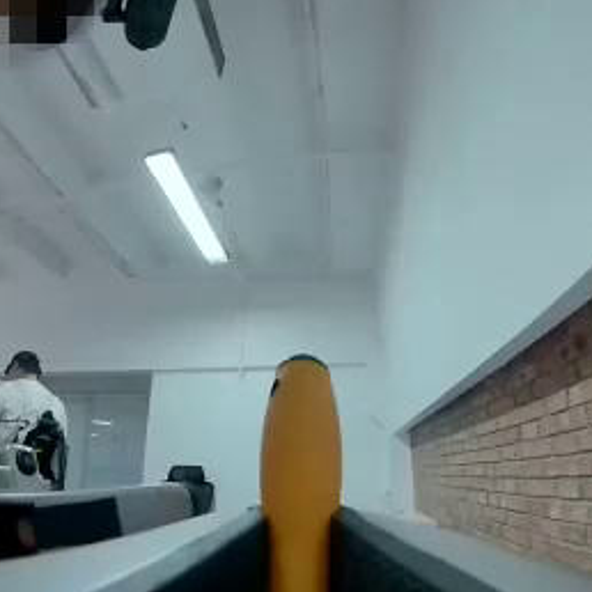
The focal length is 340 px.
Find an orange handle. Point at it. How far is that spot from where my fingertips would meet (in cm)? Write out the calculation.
Where the fingertips would meet: at (275, 501), depth ≈ 10.7 cm
Orange handle: at (301, 425), depth ≈ 11.1 cm
Ahead = object depth - fingertip depth = 11.1 - 10.7 = 0.4 cm
Right of the fingertips ≈ 0.9 cm
Down from the fingertips ≈ -2.5 cm
Total distance = √(ahead² + right² + down²) = √(0.4² + 0.9² + (-2.5)²) = 2.7 cm
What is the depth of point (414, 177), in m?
1.71
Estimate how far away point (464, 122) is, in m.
0.98
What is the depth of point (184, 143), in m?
2.27
